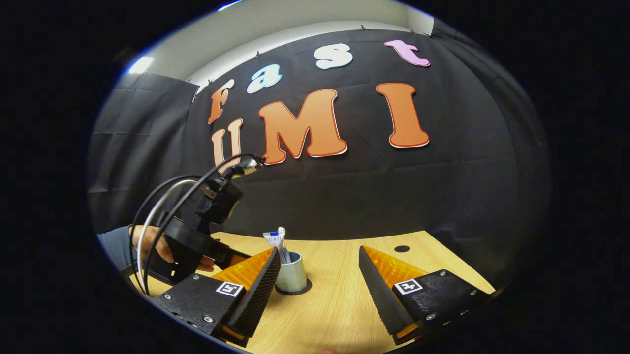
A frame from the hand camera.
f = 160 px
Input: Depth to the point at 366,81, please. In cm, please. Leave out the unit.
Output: 46.1
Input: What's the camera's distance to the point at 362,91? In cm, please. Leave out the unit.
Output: 47.7
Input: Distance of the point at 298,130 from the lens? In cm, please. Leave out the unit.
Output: 58.9
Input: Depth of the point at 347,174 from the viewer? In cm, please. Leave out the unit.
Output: 56.1
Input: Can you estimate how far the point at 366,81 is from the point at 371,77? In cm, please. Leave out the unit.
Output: 3.6
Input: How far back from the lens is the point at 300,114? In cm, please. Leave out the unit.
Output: 57.4
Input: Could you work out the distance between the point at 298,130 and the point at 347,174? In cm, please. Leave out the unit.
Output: 27.3
